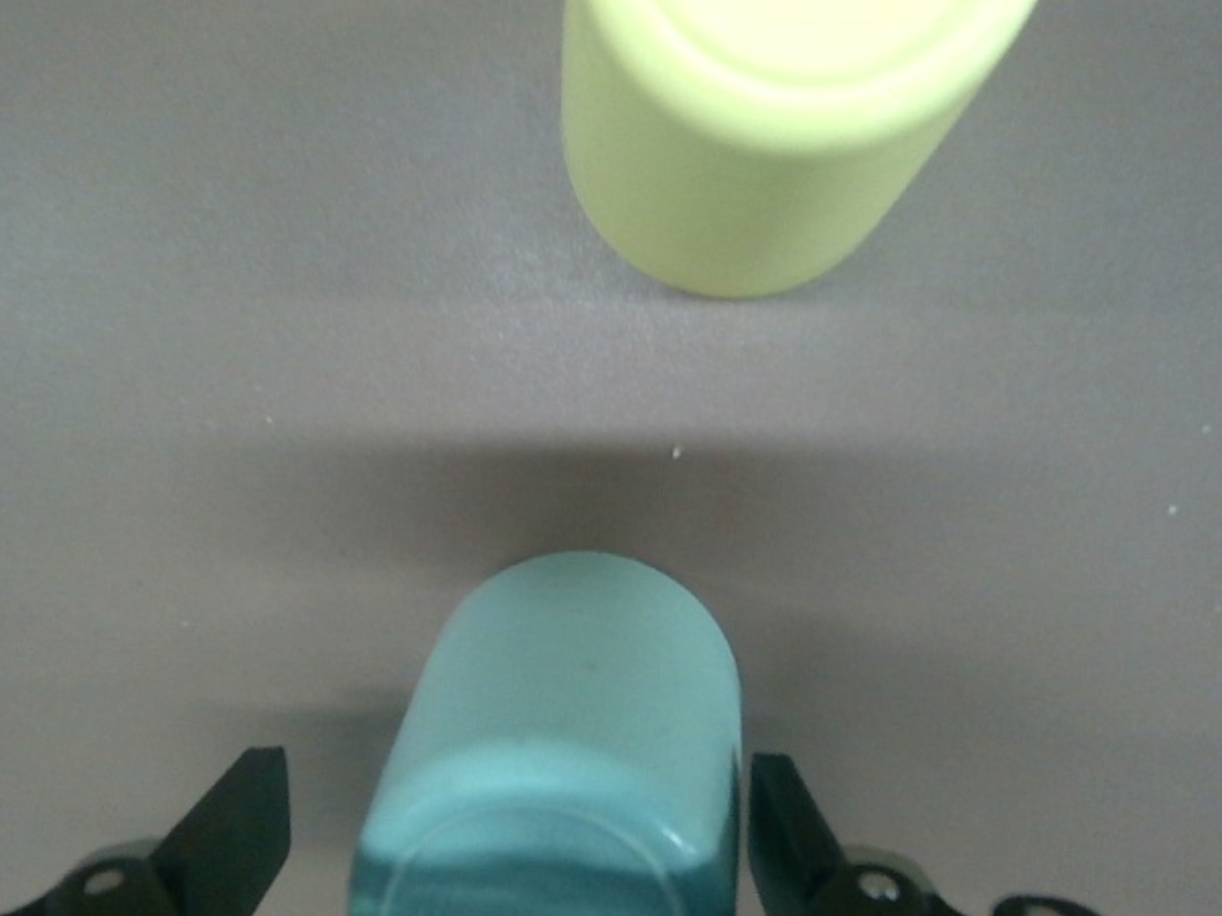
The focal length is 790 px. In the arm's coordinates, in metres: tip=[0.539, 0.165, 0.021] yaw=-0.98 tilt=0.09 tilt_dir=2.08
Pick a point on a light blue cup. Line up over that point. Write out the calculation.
Light blue cup: pixel (548, 829)
Where the gripper would land: (527, 772)
Offset right in the image ≈ 0.011 m
Offset up in the image ≈ 0.022 m, ignoring height (the point only appears below the landing spot because of the viewpoint)
Image right, in the arm's axes = (cos(yaw), sin(yaw)) = (cos(-0.98), sin(-0.98)) = (0.557, -0.830)
Image up, in the arm's axes = (-sin(yaw), cos(yaw)) = (0.830, 0.557)
Move = offset right × image right + offset up × image up = 0.011 × (0.557, -0.830) + 0.022 × (0.830, 0.557) = (0.024, 0.003) m
New position = tip + move = (0.539, 0.165) + (0.024, 0.003) = (0.563, 0.168) m
Length of the move = √(0.024² + 0.003²) = 0.024 m
Lined up to begin with (within 0.02 m)? 0.024 ≥ 0.02, so no
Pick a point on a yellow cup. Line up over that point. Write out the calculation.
Yellow cup: pixel (746, 134)
Where the gripper would land: (527, 772)
Offset right in the image ≈ 0.037 m
Offset up in the image ≈ 0.110 m
Image right, in the arm's axes = (cos(yaw), sin(yaw)) = (cos(-0.98), sin(-0.98)) = (0.557, -0.830)
Image up, in the arm's axes = (-sin(yaw), cos(yaw)) = (0.830, 0.557)
Move = offset right × image right + offset up × image up = 0.037 × (0.557, -0.830) + 0.110 × (0.830, 0.557) = (0.112, 0.031) m
New position = tip + move = (0.539, 0.165) + (0.112, 0.031) = (0.651, 0.196) m
Length of the move = √(0.112² + 0.031²) = 0.116 m
Lined up to begin with (within 0.02 m)? 0.116 ≥ 0.02, so no
